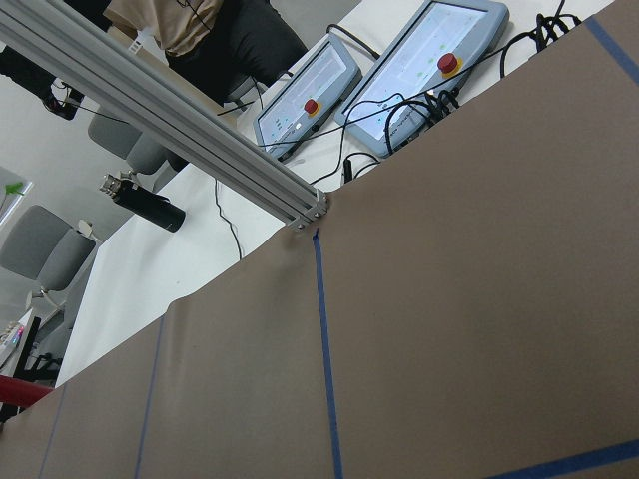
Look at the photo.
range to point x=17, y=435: 114.9 centimetres
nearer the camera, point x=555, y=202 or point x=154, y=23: Point x=555, y=202
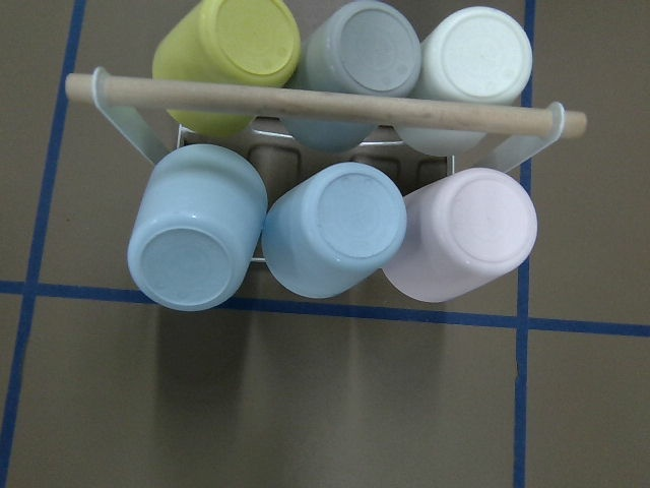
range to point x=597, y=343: 39.6 centimetres
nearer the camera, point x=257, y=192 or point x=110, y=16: Point x=257, y=192
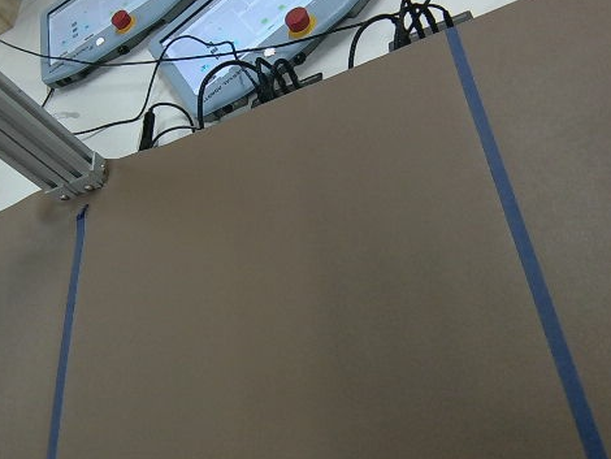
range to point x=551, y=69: 46.9 centimetres
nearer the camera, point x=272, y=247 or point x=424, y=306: Point x=424, y=306
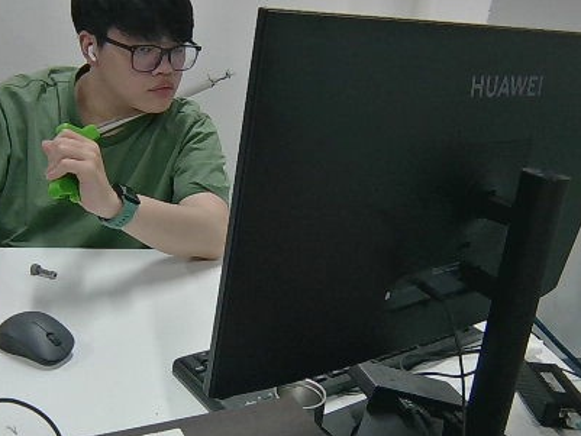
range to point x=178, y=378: 80.3 centimetres
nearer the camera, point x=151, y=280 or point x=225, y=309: Point x=225, y=309
